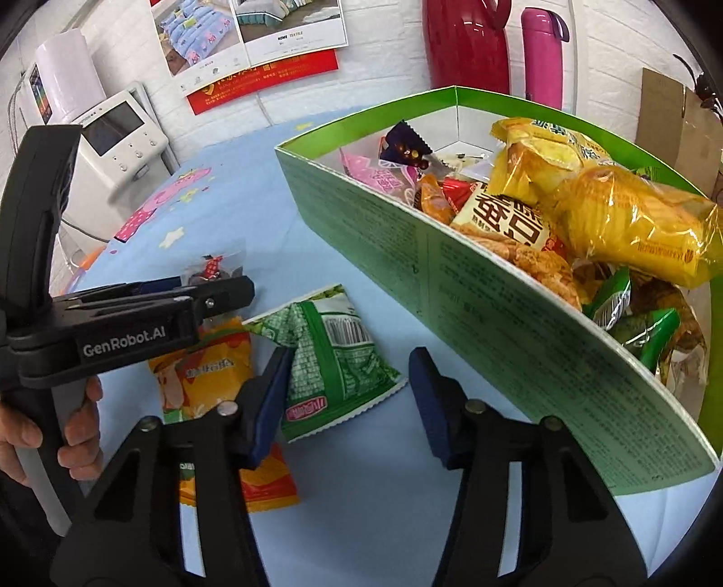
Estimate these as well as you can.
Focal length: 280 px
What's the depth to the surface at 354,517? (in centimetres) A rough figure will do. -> ~8 cm
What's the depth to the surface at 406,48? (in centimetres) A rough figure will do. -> ~35 cm
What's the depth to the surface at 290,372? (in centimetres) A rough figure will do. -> ~11 cm
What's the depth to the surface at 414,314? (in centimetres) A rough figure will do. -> ~14 cm
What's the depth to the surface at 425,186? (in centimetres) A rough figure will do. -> ~14 cm
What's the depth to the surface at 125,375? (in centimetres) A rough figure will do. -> ~16 cm
